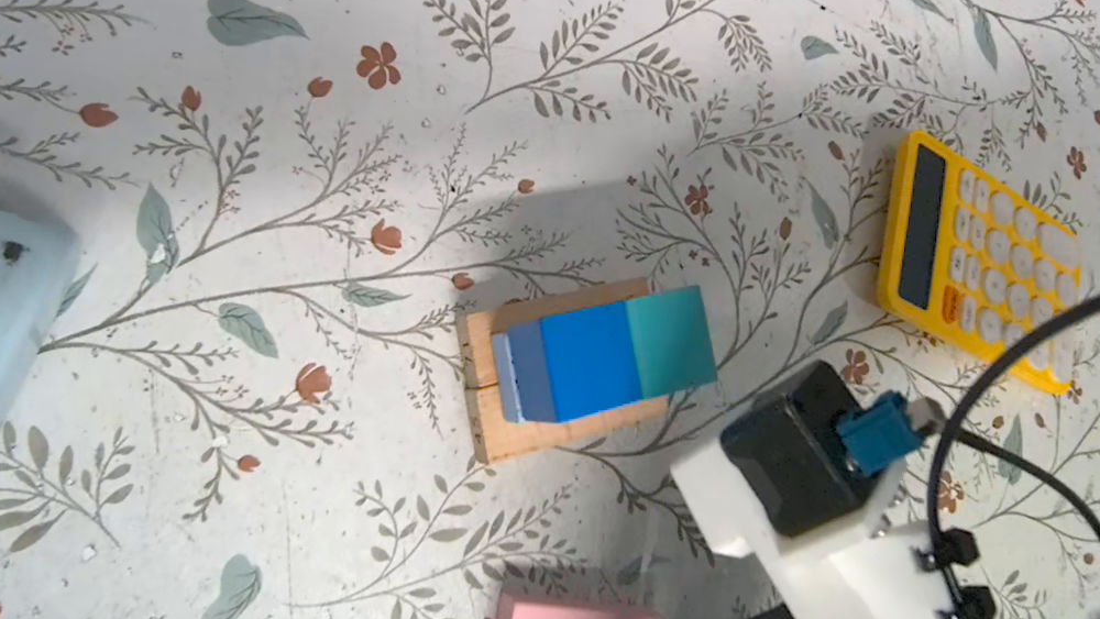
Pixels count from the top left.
> If air were blown at the yellow calculator from the photo's middle outward, which way would the yellow calculator be pushed, left or right?
A: right
B: left
A
> In this frame rotated by 180 degrees, is the yellow calculator to the right or left of the dark blue block at (x=593, y=363)?
A: right
B: left
B
> If the rule is 'grab the yellow calculator unless it is closer to the camera than the dark blue block at (x=593, y=363)', should the yellow calculator be grabbed?
A: no
B: yes
B
> Reading the picture as a north-up map, is the dark blue block at (x=593, y=363) further south than the yellow calculator?
A: no
B: yes
B
